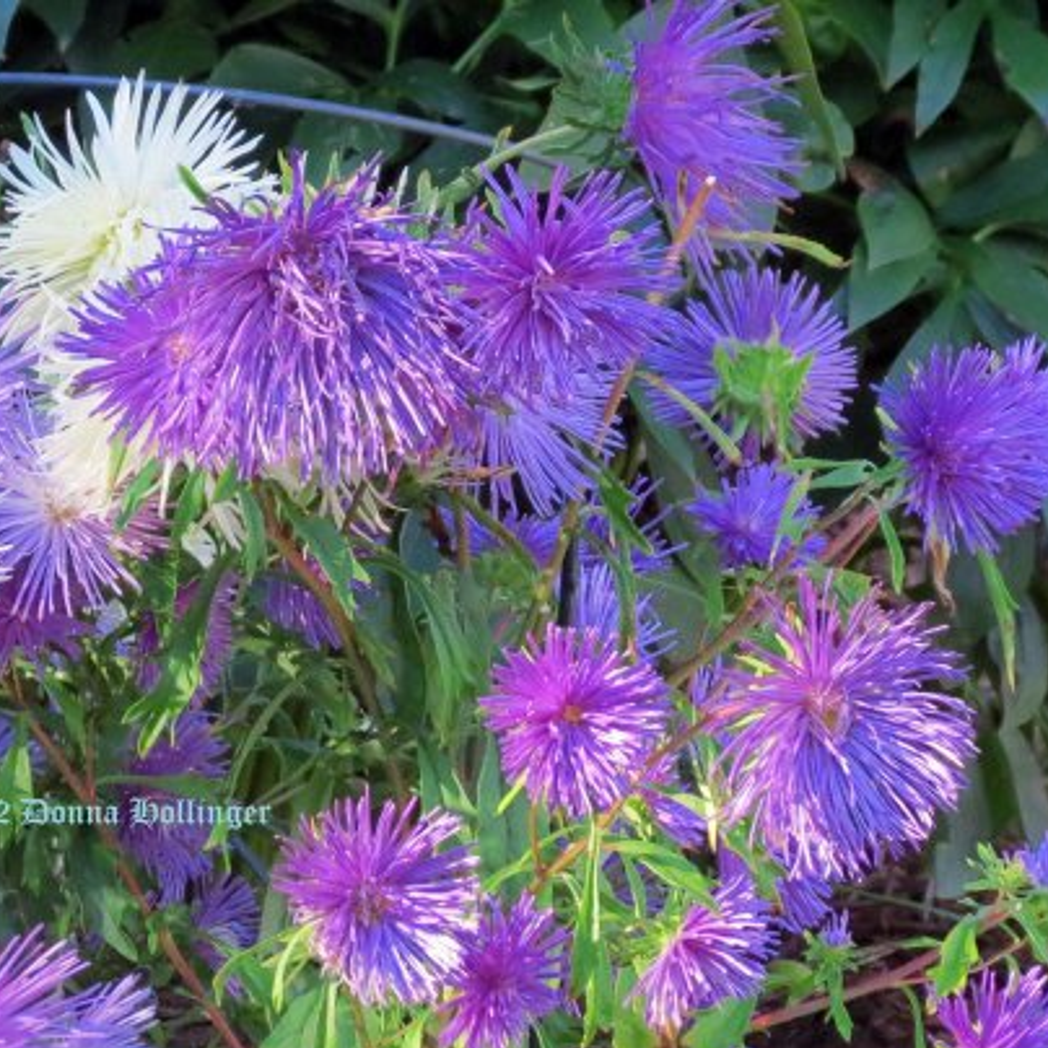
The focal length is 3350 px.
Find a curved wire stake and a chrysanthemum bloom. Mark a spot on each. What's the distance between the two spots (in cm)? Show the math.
Curved wire stake: at (118, 79), depth ≈ 110.1 cm
Chrysanthemum bloom: at (286, 341), depth ≈ 85.9 cm
Difference in the image plane ≈ 12.2 cm
Depth difference = 110.1 − 85.9 = 24.2 cm
Distance = √(difference in the image plane² + depth difference²) = √(12.2² + 24.2²) = 27.1 cm
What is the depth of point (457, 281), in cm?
88.7
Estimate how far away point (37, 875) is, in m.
1.05
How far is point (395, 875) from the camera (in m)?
0.91
